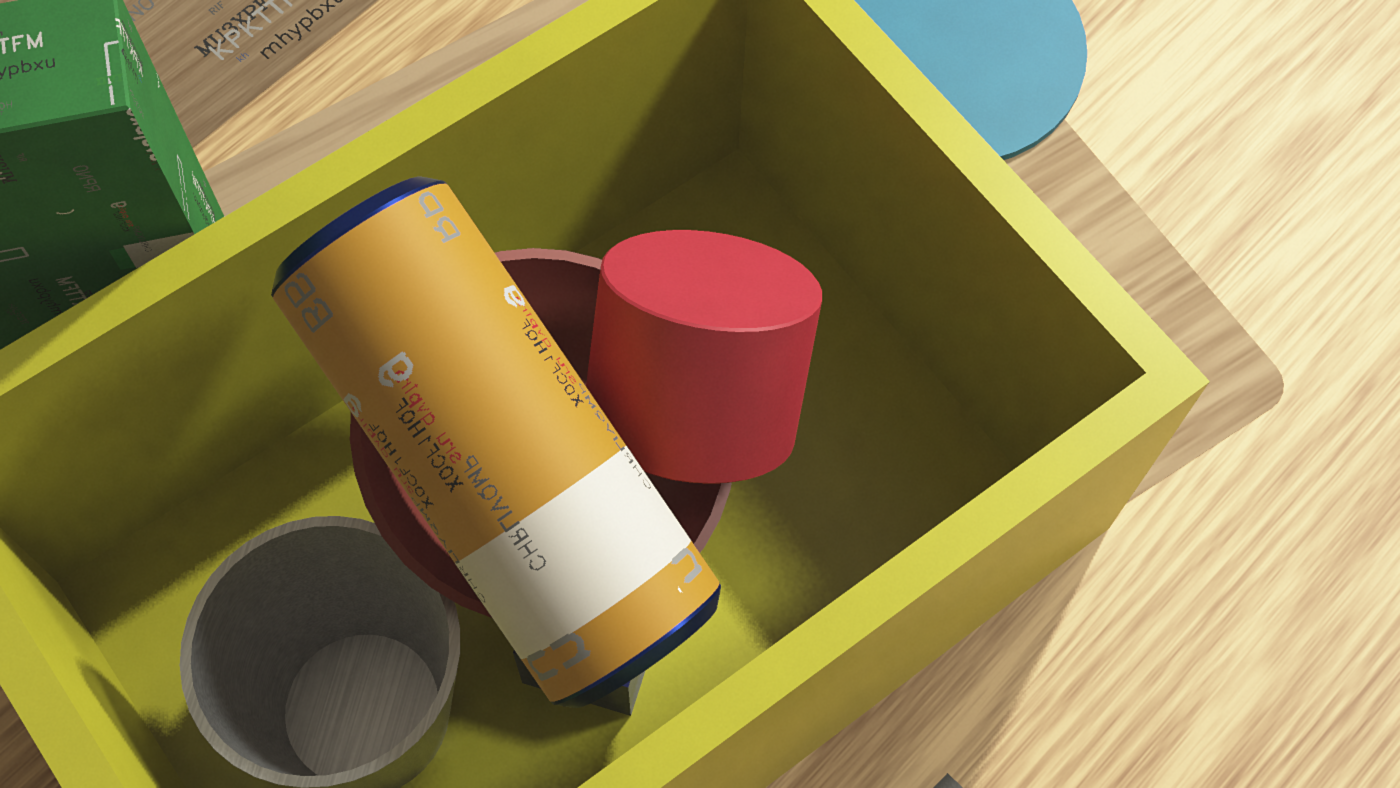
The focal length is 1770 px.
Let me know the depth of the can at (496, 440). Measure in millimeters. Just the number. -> 429
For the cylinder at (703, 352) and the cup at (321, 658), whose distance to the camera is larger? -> cup
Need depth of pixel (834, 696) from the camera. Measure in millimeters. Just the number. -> 493
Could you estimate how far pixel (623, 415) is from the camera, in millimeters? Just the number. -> 464
